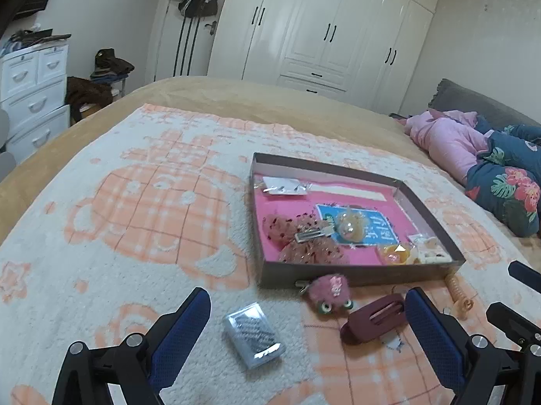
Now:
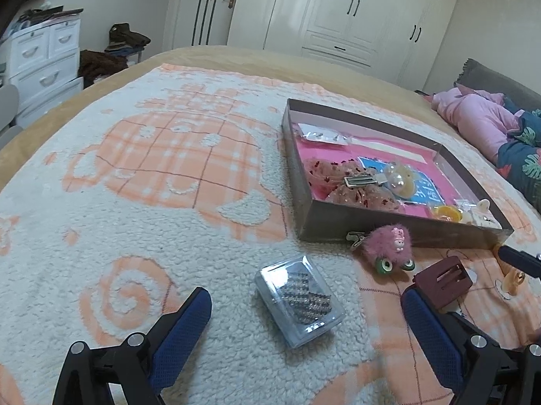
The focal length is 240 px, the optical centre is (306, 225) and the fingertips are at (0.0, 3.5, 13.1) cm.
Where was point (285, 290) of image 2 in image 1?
[242, 330]
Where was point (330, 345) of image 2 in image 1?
[279, 367]
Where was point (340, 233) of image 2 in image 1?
[290, 282]
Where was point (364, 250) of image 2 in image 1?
[309, 295]
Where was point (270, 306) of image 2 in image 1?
[233, 340]
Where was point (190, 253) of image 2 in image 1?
[176, 302]
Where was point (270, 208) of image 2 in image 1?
[236, 261]
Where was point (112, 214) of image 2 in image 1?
[113, 268]
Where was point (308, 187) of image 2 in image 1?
[262, 247]
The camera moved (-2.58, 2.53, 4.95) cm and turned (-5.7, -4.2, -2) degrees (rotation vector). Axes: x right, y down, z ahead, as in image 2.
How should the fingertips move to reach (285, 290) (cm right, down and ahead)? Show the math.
Same point in image 1: (242, 330)
Lens distortion: too large to triangulate
Estimated depth ≈ 11.7 cm
Right of the camera = (x - centre x) × depth / focal length = (285 - 306) × 11.7 / 240 = -1.0 cm
Down from the camera = (y - centre y) × depth / focal length = (290 - 225) × 11.7 / 240 = 3.2 cm
Offset = (right, down, depth) - fingertips = (-1.0, 3.2, 11.7) - (0.0, 3.5, 13.1) = (-1.0, -0.3, -1.4) cm
Would the fingertips close on that exact spot? yes
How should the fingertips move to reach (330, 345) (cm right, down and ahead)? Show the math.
Same point in image 1: (279, 367)
Lens distortion: too large to triangulate
Estimated depth ≈ 12.3 cm
Right of the camera ≈ 1.4 cm
Down from the camera ≈ 6.8 cm
Offset = (right, down, depth) - fingertips = (1.4, 6.8, 12.3) - (0.0, 3.5, 13.1) = (1.4, 3.3, -0.8) cm
Would the fingertips close on that exact spot? no
